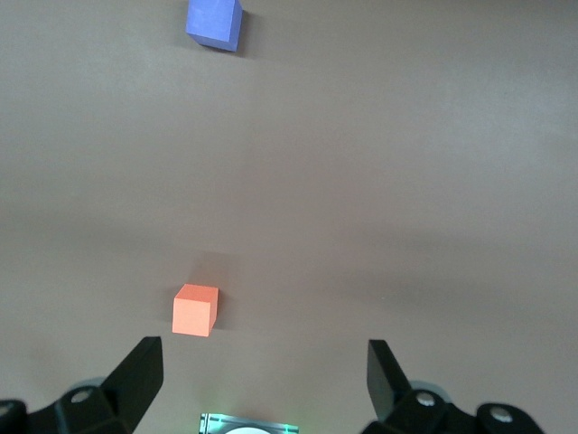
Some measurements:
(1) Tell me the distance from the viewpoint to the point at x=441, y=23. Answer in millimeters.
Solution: 515 mm.
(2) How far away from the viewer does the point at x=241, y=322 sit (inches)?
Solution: 25.0 in.
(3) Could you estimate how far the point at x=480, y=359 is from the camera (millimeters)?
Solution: 647 mm.
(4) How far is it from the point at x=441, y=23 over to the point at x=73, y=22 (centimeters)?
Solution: 55.0 cm.
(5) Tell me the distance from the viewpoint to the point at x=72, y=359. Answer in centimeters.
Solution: 65.9 cm.
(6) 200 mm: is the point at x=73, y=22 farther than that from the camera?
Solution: Yep.
